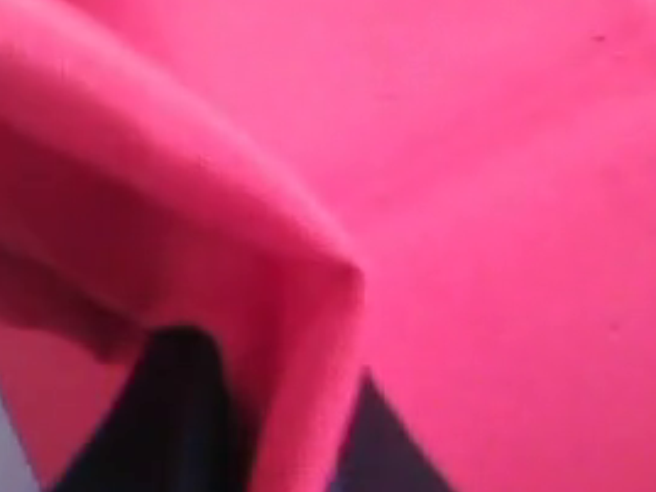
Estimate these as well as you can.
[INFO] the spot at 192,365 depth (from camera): 103 mm
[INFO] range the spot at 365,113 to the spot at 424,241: 31 mm
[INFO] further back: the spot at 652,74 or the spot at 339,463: The spot at 652,74
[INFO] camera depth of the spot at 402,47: 277 mm
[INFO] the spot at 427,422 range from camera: 266 mm
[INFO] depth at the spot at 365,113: 272 mm
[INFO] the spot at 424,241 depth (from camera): 270 mm
